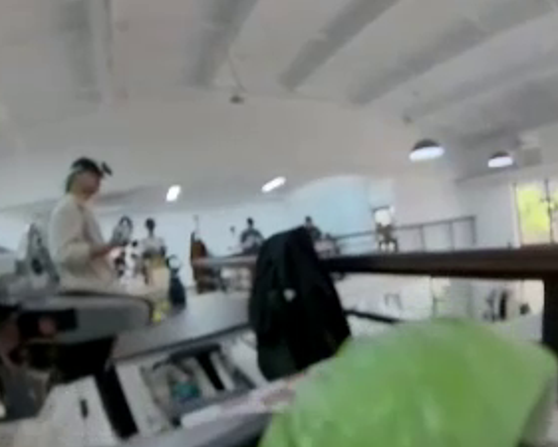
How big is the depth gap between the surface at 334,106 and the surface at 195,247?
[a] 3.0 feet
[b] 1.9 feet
a
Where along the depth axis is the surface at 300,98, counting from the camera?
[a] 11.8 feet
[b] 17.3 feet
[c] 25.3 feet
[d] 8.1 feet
b
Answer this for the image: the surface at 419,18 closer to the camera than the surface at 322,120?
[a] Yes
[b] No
a
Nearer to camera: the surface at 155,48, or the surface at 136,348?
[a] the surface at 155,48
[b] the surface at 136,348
b
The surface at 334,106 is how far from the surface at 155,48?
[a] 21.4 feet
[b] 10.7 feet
b
